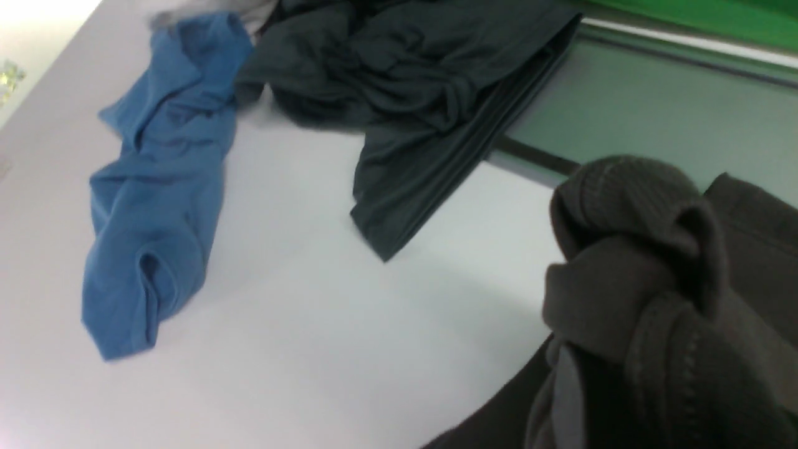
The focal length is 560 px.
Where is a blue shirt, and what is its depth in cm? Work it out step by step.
Pixel: (156, 186)
Opposite edges: (94, 173), (222, 197)
Size in pixels = √((222 - 94)² + (197 - 173)²) = 130 px
Physical size ≈ 11.2 cm
Depth = focal length × physical size / size in pixels = 560 × 11.2 / 130 = 48.2 cm
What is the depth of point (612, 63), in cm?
36.0
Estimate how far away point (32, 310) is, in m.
0.545
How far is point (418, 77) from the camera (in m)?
0.382
